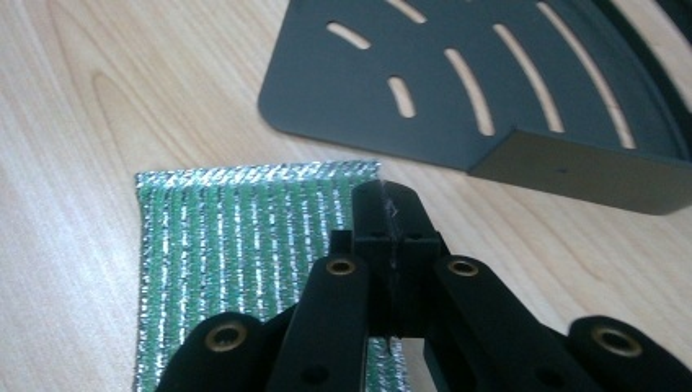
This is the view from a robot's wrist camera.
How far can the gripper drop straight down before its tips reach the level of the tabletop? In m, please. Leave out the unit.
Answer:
0.037
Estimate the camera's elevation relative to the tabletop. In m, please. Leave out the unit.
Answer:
0.141
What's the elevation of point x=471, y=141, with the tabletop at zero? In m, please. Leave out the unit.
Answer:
0.000
